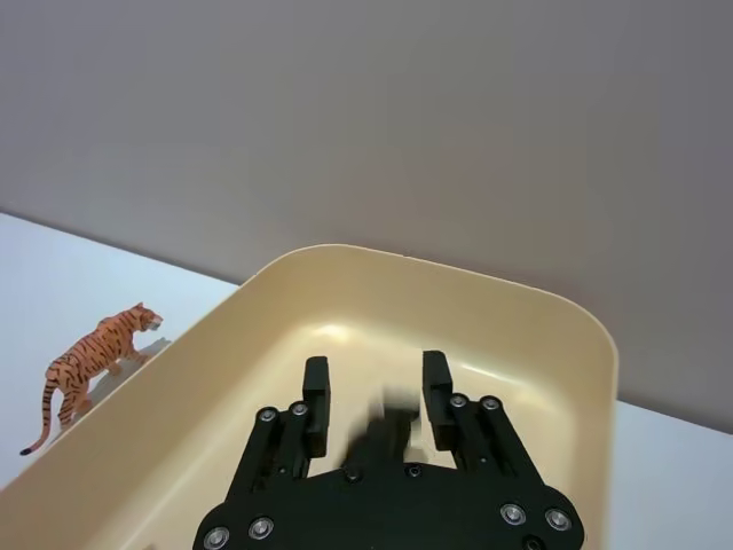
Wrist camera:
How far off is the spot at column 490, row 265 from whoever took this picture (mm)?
around 328 mm
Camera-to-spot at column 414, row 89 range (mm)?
around 284 mm
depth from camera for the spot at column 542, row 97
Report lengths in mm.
around 254 mm
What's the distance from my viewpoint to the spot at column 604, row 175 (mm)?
around 261 mm
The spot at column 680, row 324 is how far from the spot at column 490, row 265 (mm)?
around 126 mm
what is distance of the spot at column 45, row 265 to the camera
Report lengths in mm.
around 505 mm
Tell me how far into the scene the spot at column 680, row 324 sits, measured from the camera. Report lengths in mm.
around 288 mm
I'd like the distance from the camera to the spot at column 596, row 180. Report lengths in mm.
around 265 mm
